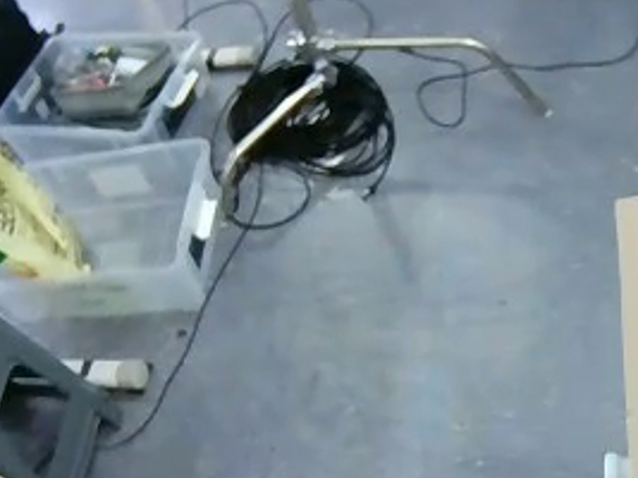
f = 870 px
Input: Tell me the distance from the viewpoint to point (194,323).
Output: Around 1.85 meters.
Input: What distance separates point (32,206) from the camera?
Output: 1.89 meters, roughly.
Input: Point (22,154) and point (156,457): which is further from the camera?
Output: I'd go with point (22,154).
Input: Tell me whether point (256,132) is closer to the camera than point (402,350).
Output: No.
